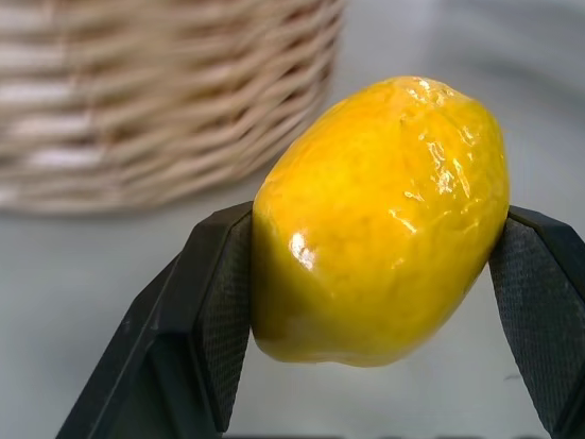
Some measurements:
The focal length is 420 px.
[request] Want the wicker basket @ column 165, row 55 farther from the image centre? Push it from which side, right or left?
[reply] Right.
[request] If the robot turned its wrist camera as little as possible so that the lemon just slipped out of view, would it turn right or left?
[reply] Left.
